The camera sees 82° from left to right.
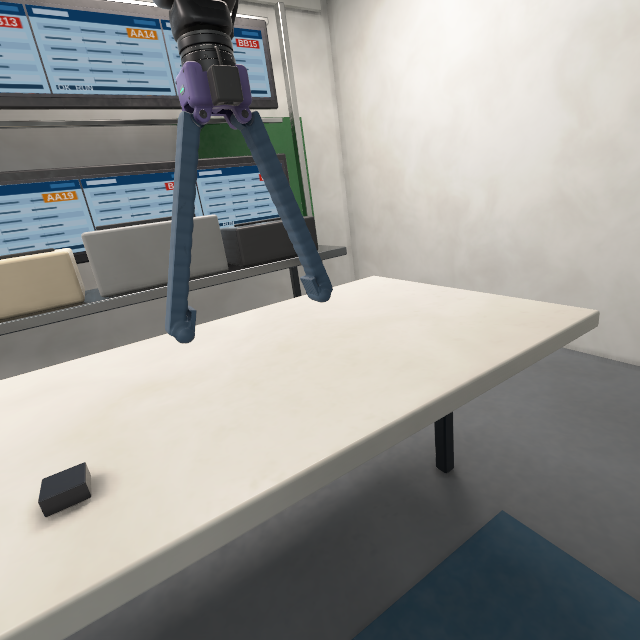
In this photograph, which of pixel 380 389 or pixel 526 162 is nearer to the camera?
pixel 380 389

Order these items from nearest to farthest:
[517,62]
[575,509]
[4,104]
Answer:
[575,509] < [4,104] < [517,62]

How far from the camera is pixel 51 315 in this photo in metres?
1.461

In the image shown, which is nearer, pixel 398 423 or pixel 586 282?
pixel 398 423

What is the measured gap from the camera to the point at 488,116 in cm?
250.7

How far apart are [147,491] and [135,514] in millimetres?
43

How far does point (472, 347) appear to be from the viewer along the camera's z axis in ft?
2.873

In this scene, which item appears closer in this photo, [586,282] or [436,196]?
[586,282]

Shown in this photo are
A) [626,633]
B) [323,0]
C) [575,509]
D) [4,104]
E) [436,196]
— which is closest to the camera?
[626,633]

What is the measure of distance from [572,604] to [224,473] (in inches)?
44.66

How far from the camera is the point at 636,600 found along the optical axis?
1022mm

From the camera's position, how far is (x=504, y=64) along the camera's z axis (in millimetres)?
2333

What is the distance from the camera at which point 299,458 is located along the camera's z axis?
1.899ft

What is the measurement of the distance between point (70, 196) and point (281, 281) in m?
1.986

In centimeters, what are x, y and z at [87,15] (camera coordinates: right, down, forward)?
(-136.2, -178.3, 213.5)

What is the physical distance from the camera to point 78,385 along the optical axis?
971 millimetres

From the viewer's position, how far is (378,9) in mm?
3025

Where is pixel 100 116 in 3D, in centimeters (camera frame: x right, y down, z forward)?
(-166.4, -154.3, 276.3)

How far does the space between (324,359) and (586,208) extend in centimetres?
215.1

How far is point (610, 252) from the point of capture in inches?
83.88

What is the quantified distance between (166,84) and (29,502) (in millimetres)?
2668

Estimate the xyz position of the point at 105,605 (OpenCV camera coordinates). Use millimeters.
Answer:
(-252, 335, 427)

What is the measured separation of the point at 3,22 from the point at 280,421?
2.736 metres
